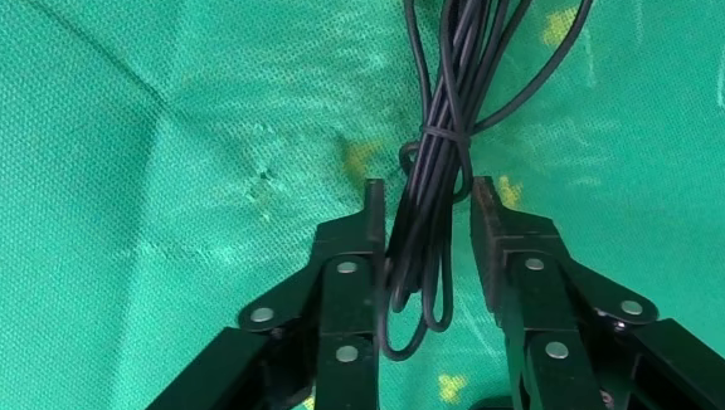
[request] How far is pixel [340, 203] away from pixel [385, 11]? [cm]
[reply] 6.1 cm.
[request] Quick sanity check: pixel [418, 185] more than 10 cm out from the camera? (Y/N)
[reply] Y.
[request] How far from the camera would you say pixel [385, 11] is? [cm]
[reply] 16.1 cm.
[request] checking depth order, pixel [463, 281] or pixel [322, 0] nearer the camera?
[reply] Pixel [322, 0].
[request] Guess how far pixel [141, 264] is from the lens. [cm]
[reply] 17.3 cm.
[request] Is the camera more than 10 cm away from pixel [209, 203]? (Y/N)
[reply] Y.
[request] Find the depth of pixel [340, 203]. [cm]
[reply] 17.9 cm.
